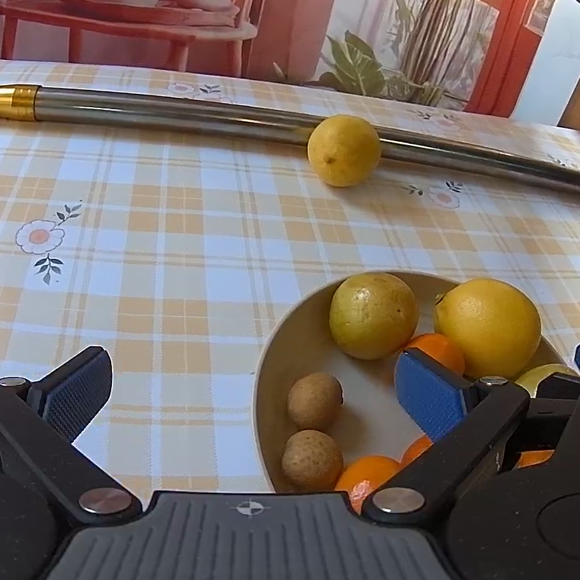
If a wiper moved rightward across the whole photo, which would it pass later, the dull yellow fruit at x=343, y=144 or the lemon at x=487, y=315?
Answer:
The lemon.
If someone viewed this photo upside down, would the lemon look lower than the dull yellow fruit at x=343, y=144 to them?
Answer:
No.
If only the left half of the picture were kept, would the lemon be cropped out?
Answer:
Yes.
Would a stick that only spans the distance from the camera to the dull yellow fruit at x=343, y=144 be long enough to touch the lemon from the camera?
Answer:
Yes.
